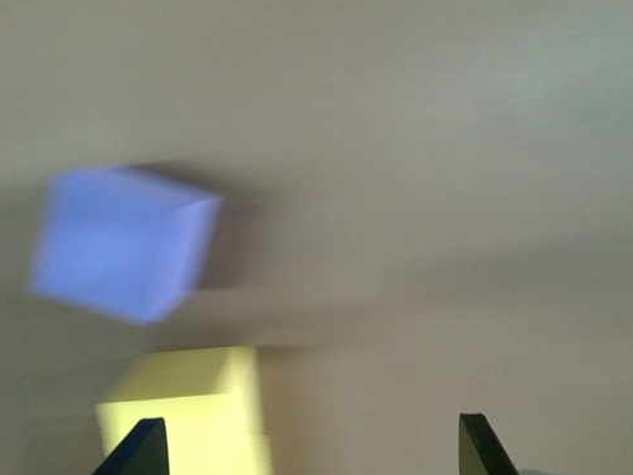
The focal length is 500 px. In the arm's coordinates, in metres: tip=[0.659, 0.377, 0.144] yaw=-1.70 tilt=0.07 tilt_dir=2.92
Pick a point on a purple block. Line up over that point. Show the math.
Purple block: pixel (123, 242)
Spot straight below the gripper: (328, 298)
Error right in the image ≈ -0.094 m
Error up in the image ≈ 0.047 m
Image right, in the arm's axes = (cos(yaw), sin(yaw)) = (cos(-1.70), sin(-1.70)) = (-0.129, -0.992)
Image up, in the arm's axes = (-sin(yaw), cos(yaw)) = (0.992, -0.129)
Move = error right * image right + error up * image up = -0.094 * (-0.129, -0.992) + 0.047 * (0.992, -0.129) = (0.059, 0.087) m
Goal = tip + move = (0.659, 0.377) + (0.059, 0.087) = (0.718, 0.464) m
Distance to move = sqrt(0.059^2 + 0.087^2) = 0.105 m
Lined up to begin with (within 0.02 m)? 0.105 >= 0.02, so no
